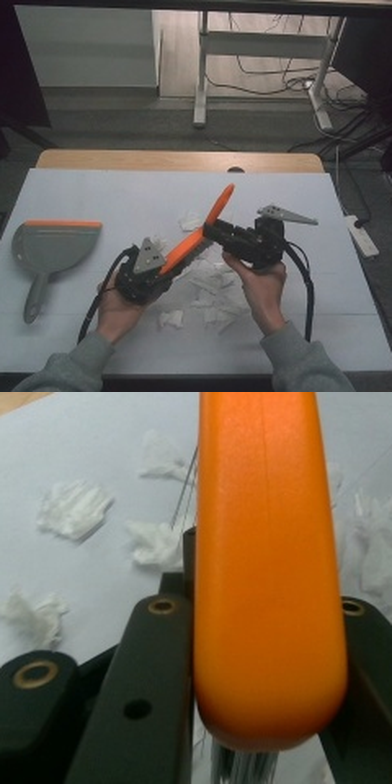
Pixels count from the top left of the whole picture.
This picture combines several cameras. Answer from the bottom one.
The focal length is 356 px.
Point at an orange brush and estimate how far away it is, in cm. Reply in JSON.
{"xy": [266, 573], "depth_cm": 7.0}
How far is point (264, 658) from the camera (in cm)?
6.5
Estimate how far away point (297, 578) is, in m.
0.070
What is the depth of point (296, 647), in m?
0.065
